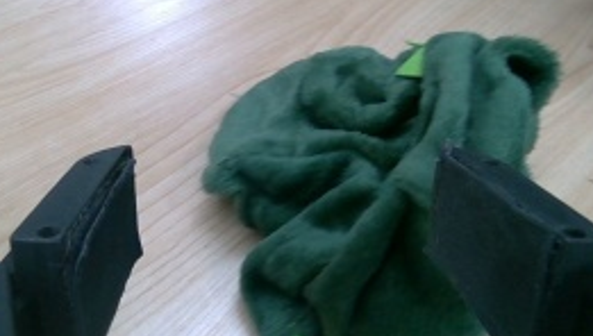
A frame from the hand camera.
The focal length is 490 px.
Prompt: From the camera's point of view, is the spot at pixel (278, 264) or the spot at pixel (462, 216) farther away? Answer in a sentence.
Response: The spot at pixel (278, 264) is the more distant one.

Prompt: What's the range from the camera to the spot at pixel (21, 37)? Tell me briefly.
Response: Roughly 0.298 m from the viewpoint.

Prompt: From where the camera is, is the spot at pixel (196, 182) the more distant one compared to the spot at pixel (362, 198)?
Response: yes

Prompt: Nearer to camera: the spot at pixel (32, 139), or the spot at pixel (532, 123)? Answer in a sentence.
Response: The spot at pixel (532, 123) is closest.

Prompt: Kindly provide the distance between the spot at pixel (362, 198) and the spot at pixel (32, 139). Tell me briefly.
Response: Somewhere around 0.181 m.

